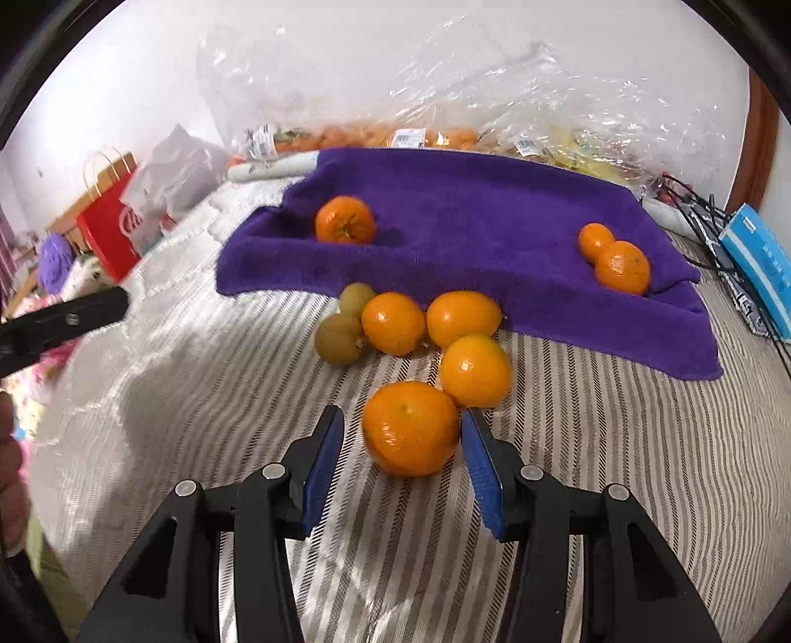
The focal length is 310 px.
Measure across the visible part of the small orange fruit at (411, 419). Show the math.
Physical span ≈ 3.8 cm
Opposite edges: (411, 381), (411, 476)
Span in the image = 476 − 381 = 95 px
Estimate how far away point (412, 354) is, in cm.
16.7
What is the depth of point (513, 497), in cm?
7.0
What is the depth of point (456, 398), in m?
0.131
